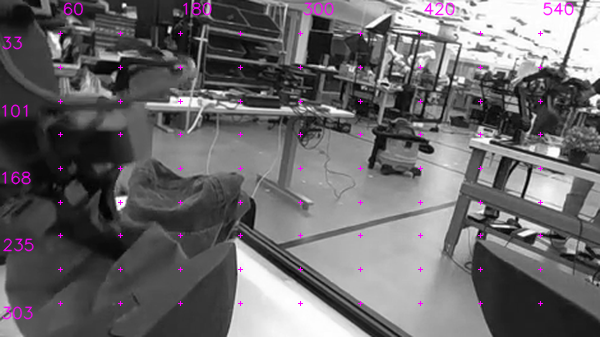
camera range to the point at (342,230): 293cm
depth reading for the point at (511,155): 239cm
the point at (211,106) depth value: 252cm
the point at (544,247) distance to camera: 274cm
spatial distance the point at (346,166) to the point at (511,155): 229cm
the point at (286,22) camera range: 575cm
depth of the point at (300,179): 388cm
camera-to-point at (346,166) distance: 456cm
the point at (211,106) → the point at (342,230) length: 124cm
